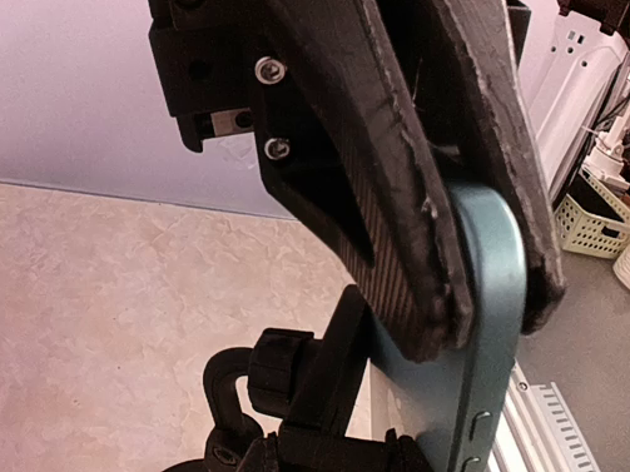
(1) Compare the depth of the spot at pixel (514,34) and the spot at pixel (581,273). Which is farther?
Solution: the spot at pixel (581,273)
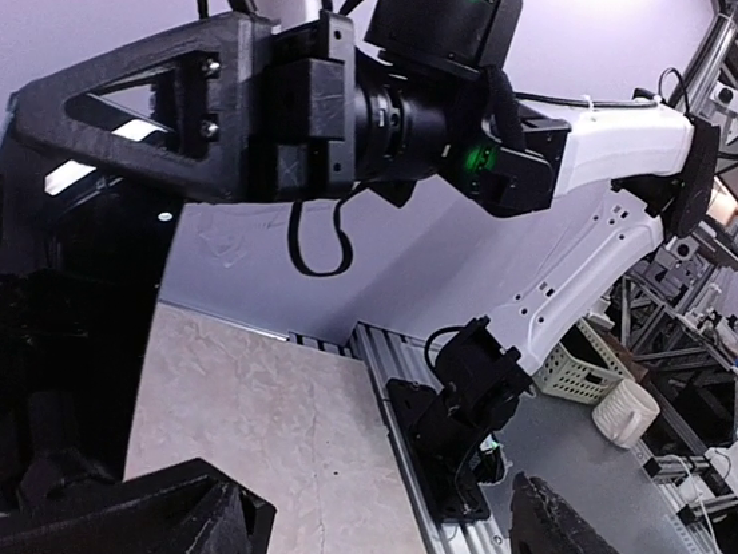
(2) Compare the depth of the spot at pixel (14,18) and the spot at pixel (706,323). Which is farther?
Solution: the spot at pixel (706,323)
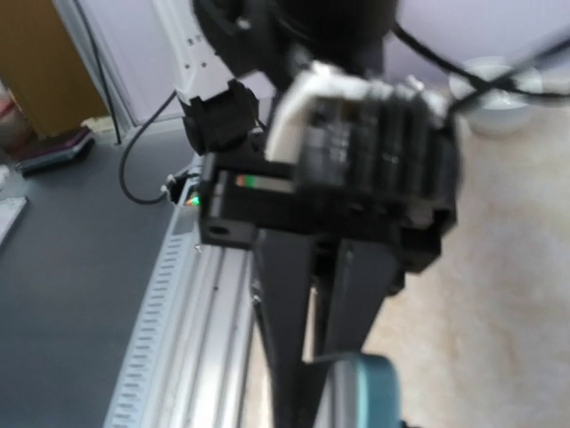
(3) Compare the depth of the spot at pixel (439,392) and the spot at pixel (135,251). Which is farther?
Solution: the spot at pixel (135,251)
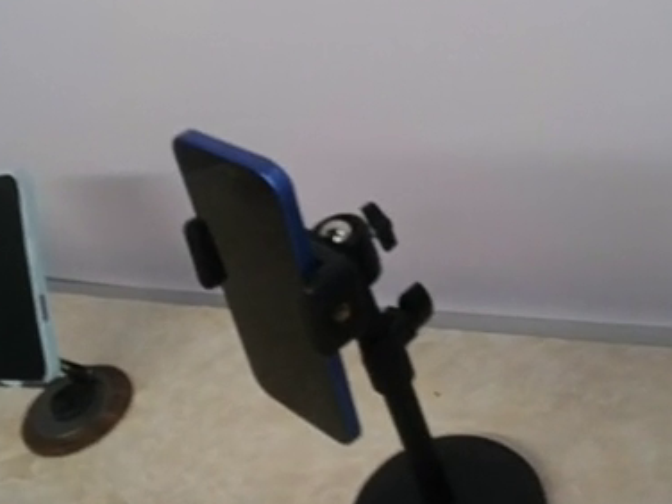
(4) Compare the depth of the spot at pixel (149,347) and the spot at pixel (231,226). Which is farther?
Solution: the spot at pixel (149,347)
